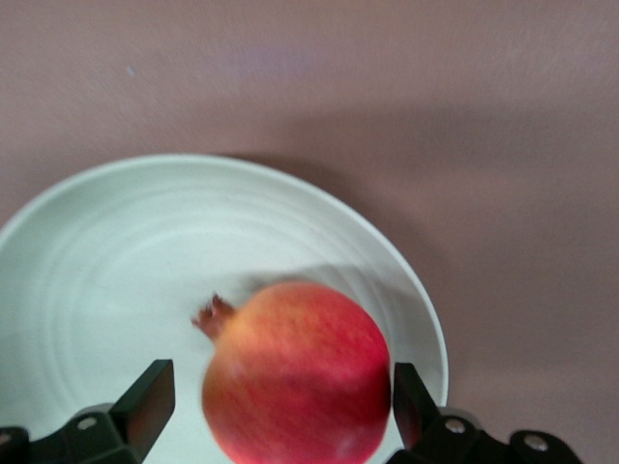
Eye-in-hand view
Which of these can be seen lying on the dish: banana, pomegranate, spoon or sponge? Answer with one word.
Pomegranate
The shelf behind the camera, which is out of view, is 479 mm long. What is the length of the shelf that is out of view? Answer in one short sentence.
The shelf is 479 mm long.
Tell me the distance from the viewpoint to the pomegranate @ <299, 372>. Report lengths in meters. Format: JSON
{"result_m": 0.128}
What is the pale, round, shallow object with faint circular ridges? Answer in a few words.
A round plate
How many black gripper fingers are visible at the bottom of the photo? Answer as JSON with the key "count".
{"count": 2}
